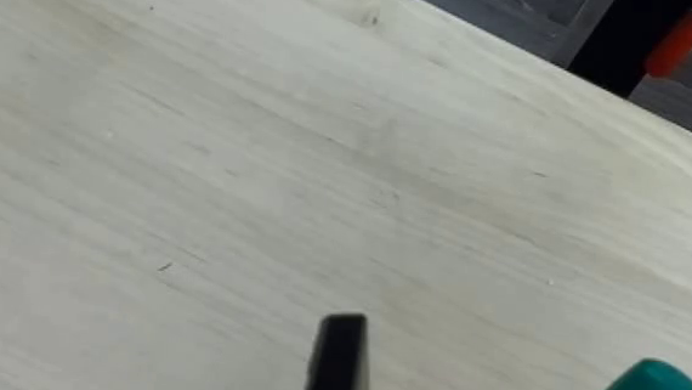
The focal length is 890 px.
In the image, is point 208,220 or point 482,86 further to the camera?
point 482,86

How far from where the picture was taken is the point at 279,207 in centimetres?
31.3

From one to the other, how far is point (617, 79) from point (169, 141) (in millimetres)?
496

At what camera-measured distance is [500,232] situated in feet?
1.045

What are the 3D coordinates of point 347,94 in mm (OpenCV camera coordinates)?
(1, -37, 334)

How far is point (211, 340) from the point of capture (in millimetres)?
290

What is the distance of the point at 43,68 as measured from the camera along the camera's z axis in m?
0.324

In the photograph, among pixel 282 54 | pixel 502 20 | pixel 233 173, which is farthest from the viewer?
pixel 502 20

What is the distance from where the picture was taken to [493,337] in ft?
0.989

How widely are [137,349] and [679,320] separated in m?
0.188

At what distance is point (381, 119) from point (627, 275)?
10.7 cm

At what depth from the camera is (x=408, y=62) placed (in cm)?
34.4

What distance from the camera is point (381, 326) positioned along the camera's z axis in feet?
0.979

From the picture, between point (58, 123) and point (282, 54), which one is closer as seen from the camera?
point (58, 123)

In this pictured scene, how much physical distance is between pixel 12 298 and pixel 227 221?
0.070 m

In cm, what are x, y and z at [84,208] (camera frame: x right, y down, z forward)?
(-8.5, 0.5, 30.4)

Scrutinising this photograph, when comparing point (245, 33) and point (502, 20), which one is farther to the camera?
point (502, 20)

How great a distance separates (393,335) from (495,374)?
3.7cm

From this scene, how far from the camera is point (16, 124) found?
31.4cm

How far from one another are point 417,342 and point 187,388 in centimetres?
7.6

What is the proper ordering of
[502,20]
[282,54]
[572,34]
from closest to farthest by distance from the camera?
[282,54] → [572,34] → [502,20]

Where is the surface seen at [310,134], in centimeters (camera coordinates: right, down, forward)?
(-1.2, -2.2, 32.6)

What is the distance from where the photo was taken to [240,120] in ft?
1.065
